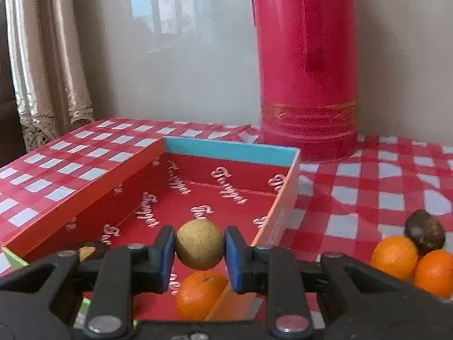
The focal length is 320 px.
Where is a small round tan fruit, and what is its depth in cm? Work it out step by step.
Location: (199, 244)
Edge pixels: (199, 219), (199, 270)
Span in pixels = 270 − 219 = 51 px
True span ≈ 2.1 cm
Depth = focal length × true span ÷ span in pixels = 320 × 2.1 ÷ 51 = 13.2 cm
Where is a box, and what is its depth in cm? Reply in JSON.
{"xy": [178, 181], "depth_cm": 39.0}
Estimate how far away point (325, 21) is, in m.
0.330
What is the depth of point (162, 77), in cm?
65.6
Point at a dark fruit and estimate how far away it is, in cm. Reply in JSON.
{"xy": [425, 229], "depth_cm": 21.4}
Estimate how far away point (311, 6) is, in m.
0.305
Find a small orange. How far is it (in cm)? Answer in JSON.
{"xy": [394, 256], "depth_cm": 18.7}
